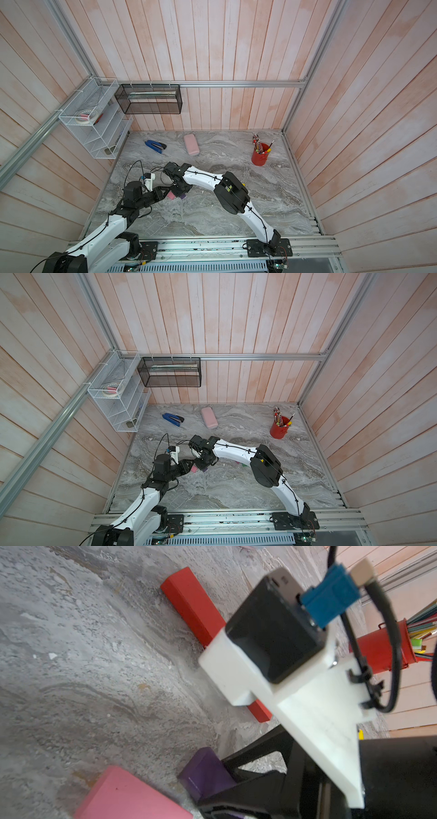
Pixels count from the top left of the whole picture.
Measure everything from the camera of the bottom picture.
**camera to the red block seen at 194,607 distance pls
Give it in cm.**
Looking through the camera, the red block seen at 194,607 is about 19.5 cm away.

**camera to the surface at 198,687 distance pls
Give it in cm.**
Looking through the camera, the surface at 198,687 is about 19.5 cm away.

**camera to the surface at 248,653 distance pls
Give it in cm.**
Looking through the camera, the surface at 248,653 is about 8.0 cm away.

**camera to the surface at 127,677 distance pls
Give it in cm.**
Looking through the camera, the surface at 127,677 is about 15.9 cm away.

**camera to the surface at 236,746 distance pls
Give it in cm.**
Looking through the camera, the surface at 236,746 is about 20.5 cm away.

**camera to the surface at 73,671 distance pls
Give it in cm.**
Looking through the camera, the surface at 73,671 is about 14.0 cm away.

